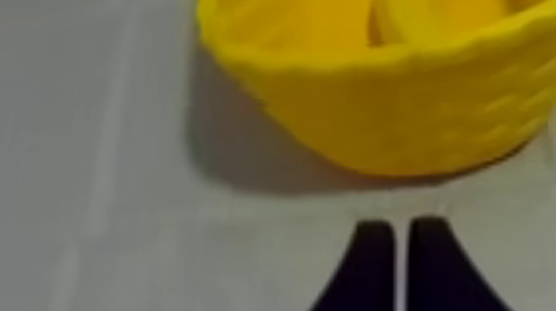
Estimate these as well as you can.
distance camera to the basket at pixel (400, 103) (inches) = 12.9
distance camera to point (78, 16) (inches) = 21.8
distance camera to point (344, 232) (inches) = 15.5
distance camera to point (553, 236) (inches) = 14.2
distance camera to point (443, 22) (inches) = 17.4
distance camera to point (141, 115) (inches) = 18.9
